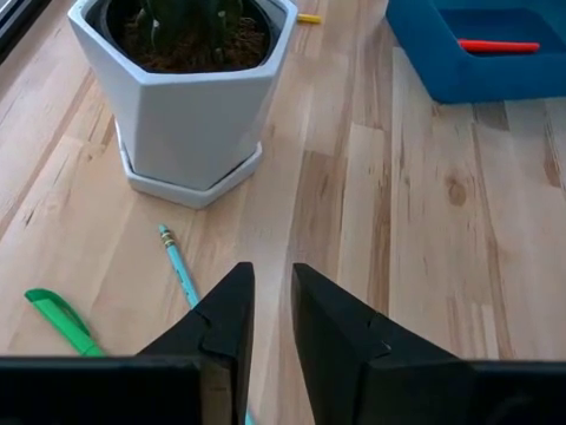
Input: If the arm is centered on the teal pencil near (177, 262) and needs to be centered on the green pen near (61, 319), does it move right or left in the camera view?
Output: Left.
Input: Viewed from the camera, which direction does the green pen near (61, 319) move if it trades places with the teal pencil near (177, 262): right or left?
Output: Right.
